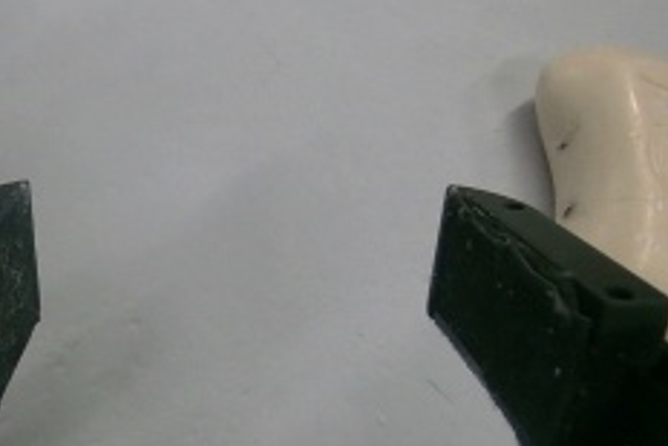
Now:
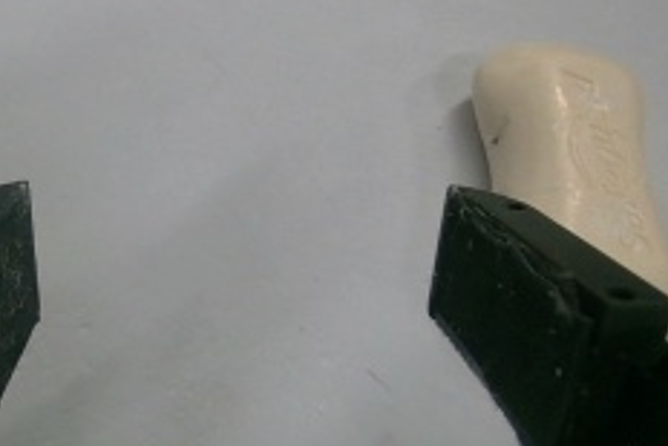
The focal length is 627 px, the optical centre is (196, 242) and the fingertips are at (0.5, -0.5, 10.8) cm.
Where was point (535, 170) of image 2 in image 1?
[608, 178]
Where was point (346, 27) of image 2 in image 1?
[404, 23]
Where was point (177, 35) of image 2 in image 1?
[228, 22]
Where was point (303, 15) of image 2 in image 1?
[359, 9]
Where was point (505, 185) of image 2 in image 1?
[571, 192]
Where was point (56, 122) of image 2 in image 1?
[97, 106]
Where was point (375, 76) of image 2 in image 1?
[433, 74]
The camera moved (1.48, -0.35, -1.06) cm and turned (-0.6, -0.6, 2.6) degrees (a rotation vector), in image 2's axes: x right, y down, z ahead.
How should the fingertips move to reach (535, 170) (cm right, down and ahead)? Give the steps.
Match in image 1: (608, 178)
Lens distortion: small
Corrected for the turn = (608, 178) rotated by (0.6, 0.6, -2.6) degrees = (614, 152)
Disparity in x = 614 − 535 = 79 px
Pixels from centre = 614 − 196 = 418 px
Depth = (focal length × move right − pixels from centre × move ahead) ÷ disparity = (627 × 1.48 − 418 × (-1.06)) ÷ 79 = (927.96 − (-443.08)) ÷ 79 = 1371.04 ÷ 79 = 17.4 cm
Right of the camera = (x − centre x) × depth ÷ focal length = (535 − 196) × 17.4 ÷ 627 = 9.4 cm
Down from the camera = (y − centre y) × depth ÷ focal length = (170 − 242) × 17.4 ÷ 627 = -2.0 cm
From the fingertips = (right, down, depth) − fingertips = (9.4, -2.0, 17.4) − (0.5, -0.5, 10.8) = (8.9, -1.5, 6.6) cm
Between the fingers? no
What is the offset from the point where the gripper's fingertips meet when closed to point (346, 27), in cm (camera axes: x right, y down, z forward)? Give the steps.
Match in image 1: (404, 23)
Lens distortion: small
Corrected for the turn = (404, 23) rotated by (0.6, 0.6, -2.6) degrees = (402, 5)
Disparity in x = 402 − 346 = 56 px
Pixels from centre = 402 − 196 = 206 px
Depth = (focal length × move right − pixels from centre × move ahead) ÷ disparity = (627 × 1.48 − 206 × (-1.06)) ÷ 56 = (927.96 − (-218.36)) ÷ 56 = 1146.32 ÷ 56 = 20.5 cm
Right of the camera = (x − centre x) × depth ÷ focal length = (346 − 196) × 20.5 ÷ 627 = 4.9 cm
Down from the camera = (y − centre y) × depth ÷ focal length = (27 − 242) × 20.5 ÷ 627 = -7.0 cm
From the fingertips = (right, down, depth) − fingertips = (4.9, -7.0, 20.5) − (0.5, -0.5, 10.8) = (4.4, -6.5, 9.7) cm
Between the fingers? no
